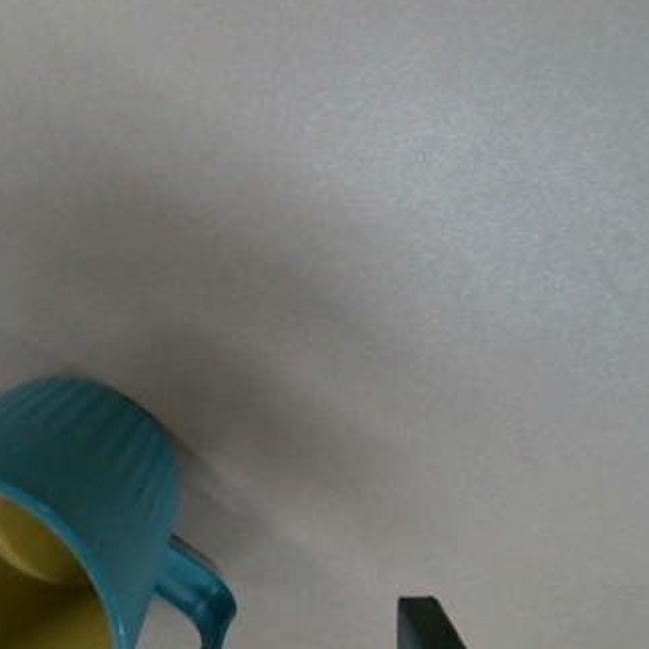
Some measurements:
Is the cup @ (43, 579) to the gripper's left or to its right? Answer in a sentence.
Horizontally, the cup @ (43, 579) is offset from the gripper to the left.
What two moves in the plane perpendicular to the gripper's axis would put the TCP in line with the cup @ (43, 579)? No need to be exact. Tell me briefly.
It's 5 cm left and 3 cm down.
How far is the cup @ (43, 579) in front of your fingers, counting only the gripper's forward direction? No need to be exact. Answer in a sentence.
Projected onto the approach axis, the distance from the fingertips to the cup @ (43, 579) comes to 9 cm.
